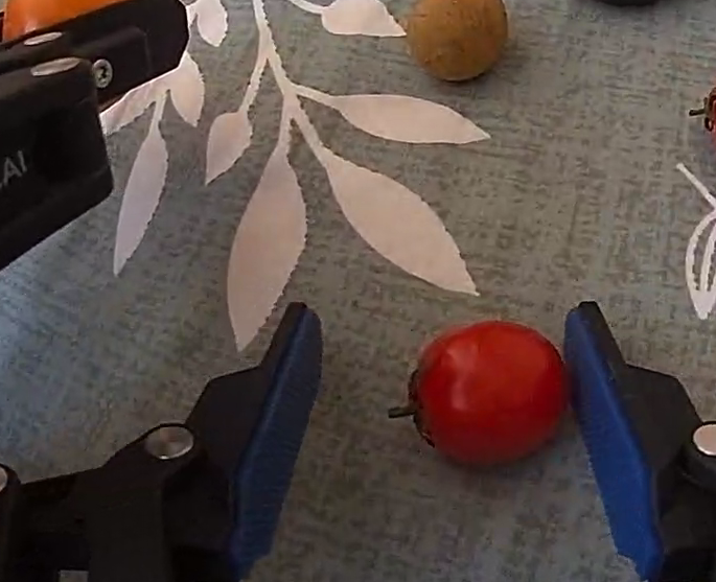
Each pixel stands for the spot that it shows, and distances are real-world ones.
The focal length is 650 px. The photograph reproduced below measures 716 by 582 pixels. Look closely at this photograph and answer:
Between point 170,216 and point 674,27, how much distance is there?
0.15 metres

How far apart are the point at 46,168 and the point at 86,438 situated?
3.27 inches

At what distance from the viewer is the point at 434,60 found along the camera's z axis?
15.4 centimetres

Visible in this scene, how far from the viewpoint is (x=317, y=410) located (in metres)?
0.13

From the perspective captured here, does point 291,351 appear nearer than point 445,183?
Yes

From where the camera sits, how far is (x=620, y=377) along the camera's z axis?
0.304 feet

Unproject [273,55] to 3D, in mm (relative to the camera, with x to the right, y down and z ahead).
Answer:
(-26, -69, 182)

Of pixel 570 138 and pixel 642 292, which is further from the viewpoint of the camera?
pixel 570 138

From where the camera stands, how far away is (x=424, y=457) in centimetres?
12.2

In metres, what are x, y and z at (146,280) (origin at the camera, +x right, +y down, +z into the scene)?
(-0.052, -0.001, 0.155)

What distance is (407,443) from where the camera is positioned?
12.4 cm

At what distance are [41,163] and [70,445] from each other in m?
0.09

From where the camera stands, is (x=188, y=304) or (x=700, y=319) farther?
(x=188, y=304)

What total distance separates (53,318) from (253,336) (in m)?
0.06

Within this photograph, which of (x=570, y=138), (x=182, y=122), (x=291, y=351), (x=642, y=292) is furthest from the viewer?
(x=182, y=122)

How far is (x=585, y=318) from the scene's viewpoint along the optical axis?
0.11 m

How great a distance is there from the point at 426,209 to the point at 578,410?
0.199ft

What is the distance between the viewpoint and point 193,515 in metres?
0.08

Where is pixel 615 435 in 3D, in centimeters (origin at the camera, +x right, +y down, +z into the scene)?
(3.6, 2.2, 8.6)

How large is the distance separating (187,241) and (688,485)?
0.411ft

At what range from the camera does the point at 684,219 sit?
13.1cm

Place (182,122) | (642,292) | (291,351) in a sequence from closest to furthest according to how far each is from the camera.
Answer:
(291,351) → (642,292) → (182,122)

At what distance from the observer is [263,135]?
168 mm
